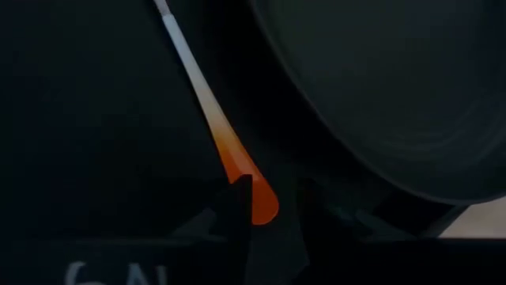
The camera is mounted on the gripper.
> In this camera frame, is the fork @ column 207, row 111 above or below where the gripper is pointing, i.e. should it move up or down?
Up
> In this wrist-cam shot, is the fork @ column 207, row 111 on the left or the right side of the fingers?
Left
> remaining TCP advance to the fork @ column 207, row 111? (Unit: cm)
Approximately 0.9 centimetres
